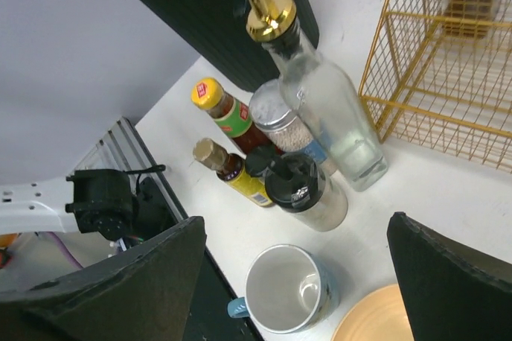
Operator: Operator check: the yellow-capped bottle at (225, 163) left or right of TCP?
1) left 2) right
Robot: 1
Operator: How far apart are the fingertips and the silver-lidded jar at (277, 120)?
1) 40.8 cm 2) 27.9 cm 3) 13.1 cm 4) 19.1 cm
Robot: 4
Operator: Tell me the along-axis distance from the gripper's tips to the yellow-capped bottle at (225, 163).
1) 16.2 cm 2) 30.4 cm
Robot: 1
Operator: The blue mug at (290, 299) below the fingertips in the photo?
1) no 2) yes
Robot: 2
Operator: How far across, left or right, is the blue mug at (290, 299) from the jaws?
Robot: left by 0.9 cm
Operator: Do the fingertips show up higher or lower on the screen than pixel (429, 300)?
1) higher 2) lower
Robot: 1
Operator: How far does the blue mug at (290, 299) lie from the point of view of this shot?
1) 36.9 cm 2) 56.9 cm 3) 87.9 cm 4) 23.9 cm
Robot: 1
